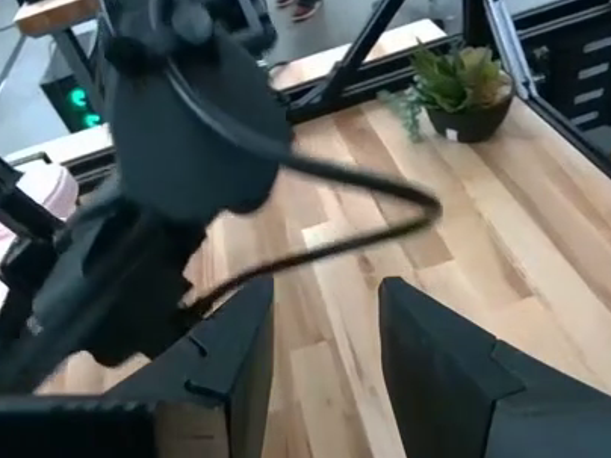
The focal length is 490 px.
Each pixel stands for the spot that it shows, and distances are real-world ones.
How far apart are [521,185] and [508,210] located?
4.1cm

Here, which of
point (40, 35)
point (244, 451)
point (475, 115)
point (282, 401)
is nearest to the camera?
point (244, 451)

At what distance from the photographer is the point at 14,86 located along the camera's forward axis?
124.66 inches

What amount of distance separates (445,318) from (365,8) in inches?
121.79

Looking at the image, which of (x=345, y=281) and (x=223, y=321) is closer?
(x=223, y=321)

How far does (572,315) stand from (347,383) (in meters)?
0.196

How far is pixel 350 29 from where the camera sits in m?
2.720

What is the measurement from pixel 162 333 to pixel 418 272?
0.301m

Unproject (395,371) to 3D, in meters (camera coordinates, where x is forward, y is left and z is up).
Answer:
(0.093, -0.017, -0.027)

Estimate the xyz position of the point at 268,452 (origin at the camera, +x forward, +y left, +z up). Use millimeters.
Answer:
(389, 29, -176)

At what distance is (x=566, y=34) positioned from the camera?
27.40 inches

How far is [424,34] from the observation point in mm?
780

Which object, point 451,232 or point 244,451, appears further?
point 451,232

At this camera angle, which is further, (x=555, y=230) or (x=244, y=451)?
(x=555, y=230)

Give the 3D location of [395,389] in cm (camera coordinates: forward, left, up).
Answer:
(9.4, -1.7, -3.0)

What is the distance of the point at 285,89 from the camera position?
2.411 ft

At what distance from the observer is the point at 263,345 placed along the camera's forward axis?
0.281ft

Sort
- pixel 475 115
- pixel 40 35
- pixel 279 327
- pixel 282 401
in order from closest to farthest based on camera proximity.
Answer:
pixel 282 401 < pixel 279 327 < pixel 475 115 < pixel 40 35

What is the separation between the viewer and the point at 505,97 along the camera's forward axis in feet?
1.797

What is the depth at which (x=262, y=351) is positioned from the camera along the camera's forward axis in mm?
84

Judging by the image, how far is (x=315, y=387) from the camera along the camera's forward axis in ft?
1.375

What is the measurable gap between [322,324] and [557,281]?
0.692 feet
